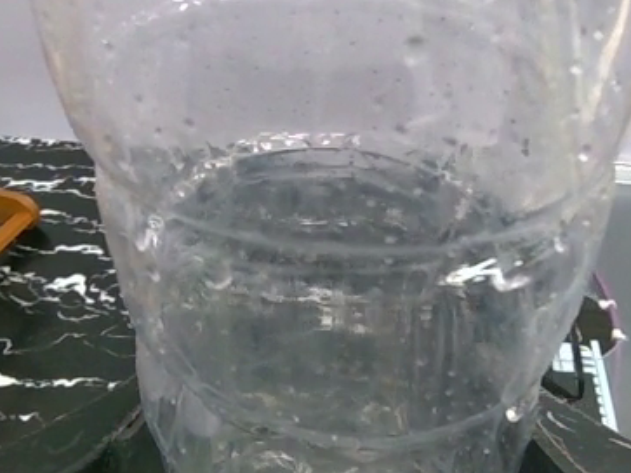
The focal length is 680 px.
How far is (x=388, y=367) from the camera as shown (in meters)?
0.087

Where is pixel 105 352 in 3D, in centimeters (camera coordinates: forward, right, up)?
(62.1, -19.0, -10.6)

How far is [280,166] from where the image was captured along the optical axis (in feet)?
0.271

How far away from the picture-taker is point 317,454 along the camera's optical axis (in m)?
0.091

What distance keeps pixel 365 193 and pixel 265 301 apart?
1.8cm

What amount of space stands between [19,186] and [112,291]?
9.31 inches

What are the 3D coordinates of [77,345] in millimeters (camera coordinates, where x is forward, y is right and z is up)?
(627, -217, -100)

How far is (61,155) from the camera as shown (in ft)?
2.898

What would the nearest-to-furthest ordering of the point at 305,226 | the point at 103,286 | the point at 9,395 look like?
the point at 305,226 → the point at 9,395 → the point at 103,286

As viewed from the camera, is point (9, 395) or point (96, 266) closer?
point (9, 395)

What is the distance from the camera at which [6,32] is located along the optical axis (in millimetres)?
882

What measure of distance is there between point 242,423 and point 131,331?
576 mm

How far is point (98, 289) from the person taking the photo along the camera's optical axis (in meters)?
0.686

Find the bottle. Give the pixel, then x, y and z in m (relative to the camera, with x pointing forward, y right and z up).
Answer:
(353, 287), at (0.083, 0.005, -0.006)

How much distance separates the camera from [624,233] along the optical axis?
74.7 cm

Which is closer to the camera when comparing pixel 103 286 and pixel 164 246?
pixel 164 246

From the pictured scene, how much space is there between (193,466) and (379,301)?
39 mm

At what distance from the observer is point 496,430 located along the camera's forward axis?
0.095 meters
